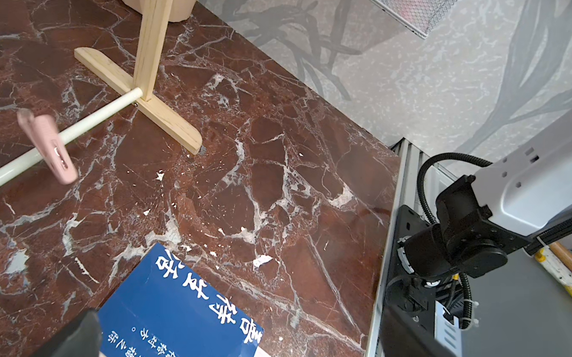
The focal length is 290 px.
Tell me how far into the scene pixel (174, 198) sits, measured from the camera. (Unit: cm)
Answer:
~33.3 cm
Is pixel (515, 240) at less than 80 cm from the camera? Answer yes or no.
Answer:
yes
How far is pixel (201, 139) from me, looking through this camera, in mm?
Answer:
~393 mm
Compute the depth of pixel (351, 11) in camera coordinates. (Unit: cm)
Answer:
~60.5 cm
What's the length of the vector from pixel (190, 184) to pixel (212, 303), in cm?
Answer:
~13.6 cm
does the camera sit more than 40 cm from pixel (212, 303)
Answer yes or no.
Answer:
no
